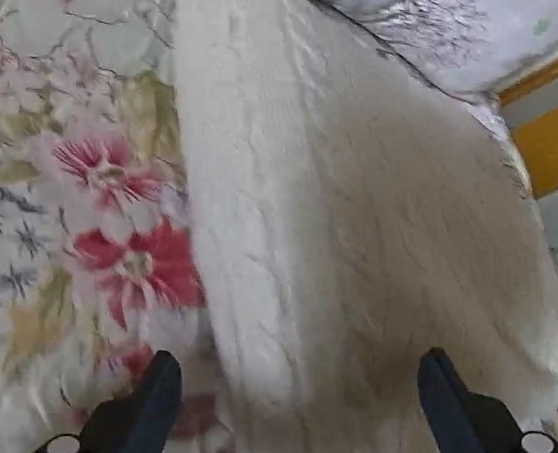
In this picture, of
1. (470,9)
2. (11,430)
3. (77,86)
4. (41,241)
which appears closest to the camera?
(11,430)

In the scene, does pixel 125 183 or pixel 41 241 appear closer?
pixel 41 241

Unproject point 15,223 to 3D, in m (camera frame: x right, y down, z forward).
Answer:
(-0.072, -0.002, 0.107)

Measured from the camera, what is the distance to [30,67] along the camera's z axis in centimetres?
12.7

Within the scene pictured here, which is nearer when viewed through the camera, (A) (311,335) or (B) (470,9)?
(A) (311,335)

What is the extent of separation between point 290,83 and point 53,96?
82 millimetres

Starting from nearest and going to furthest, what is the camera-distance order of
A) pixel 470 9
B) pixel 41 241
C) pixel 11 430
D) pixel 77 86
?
pixel 11 430, pixel 41 241, pixel 77 86, pixel 470 9

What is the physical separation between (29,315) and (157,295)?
0.041 m

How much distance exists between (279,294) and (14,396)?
7.6 cm

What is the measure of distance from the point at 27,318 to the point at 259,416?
6.7 cm

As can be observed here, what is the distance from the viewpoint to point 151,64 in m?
0.168

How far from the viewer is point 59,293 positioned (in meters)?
0.109

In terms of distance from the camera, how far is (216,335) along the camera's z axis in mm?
126

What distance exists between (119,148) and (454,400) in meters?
0.127

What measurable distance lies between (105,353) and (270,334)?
0.150 feet

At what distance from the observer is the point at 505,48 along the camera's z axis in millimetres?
358

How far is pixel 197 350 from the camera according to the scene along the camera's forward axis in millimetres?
131

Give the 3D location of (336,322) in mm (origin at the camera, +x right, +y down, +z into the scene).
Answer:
(17, 28, 126)

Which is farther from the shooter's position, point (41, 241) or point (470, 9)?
point (470, 9)

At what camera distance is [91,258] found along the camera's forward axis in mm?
120

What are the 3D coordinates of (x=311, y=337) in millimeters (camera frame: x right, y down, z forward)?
(9, 31, 120)

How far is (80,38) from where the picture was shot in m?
0.147

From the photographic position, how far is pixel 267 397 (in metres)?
0.114
